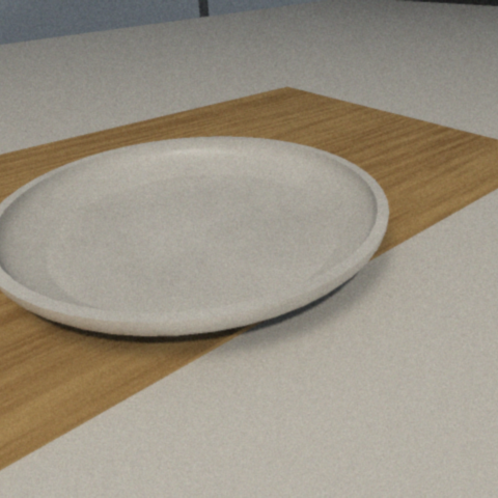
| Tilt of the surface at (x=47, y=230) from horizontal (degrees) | 22 |
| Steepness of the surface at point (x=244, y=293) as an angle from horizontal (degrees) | 0 |
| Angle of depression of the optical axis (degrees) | 31 |
